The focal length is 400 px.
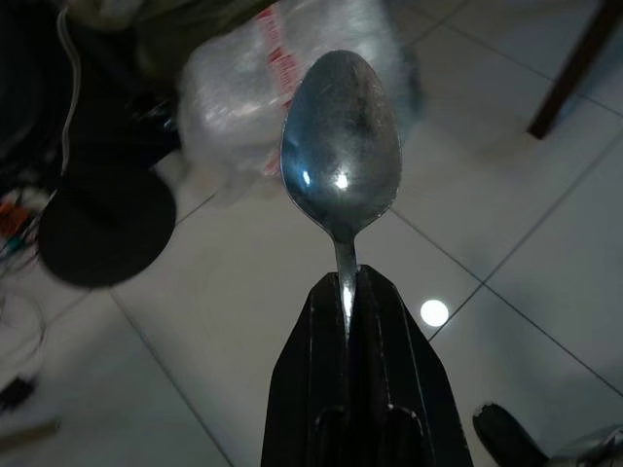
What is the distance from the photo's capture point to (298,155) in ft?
0.388

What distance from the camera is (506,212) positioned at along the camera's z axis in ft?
2.793

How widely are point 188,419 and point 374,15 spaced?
817mm

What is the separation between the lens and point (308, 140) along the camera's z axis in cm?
11.6

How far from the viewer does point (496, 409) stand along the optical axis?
67.2 cm

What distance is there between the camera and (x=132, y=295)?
0.838 metres

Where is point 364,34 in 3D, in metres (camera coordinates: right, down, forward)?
(0.084, -0.345, 0.700)

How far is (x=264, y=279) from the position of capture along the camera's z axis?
2.694 feet

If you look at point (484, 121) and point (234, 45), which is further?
point (484, 121)

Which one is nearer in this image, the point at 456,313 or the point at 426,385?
the point at 426,385

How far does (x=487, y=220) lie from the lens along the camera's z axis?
0.846 m

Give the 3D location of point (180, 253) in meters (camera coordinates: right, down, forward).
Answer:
(-0.292, 0.046, 0.862)

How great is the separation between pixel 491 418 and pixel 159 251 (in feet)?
2.332

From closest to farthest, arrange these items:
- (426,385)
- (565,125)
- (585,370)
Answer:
(426,385), (585,370), (565,125)

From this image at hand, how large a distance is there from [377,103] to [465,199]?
80.9 centimetres

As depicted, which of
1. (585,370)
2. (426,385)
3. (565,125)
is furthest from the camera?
(565,125)

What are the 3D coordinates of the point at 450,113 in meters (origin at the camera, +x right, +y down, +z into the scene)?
(0.334, -0.297, 1.005)

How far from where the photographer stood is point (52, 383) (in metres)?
0.797

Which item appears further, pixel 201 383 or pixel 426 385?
pixel 201 383

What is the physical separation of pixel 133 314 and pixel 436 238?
2.114ft

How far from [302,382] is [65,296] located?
0.949m

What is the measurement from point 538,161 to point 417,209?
0.313 meters

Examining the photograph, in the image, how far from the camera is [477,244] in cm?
82.1
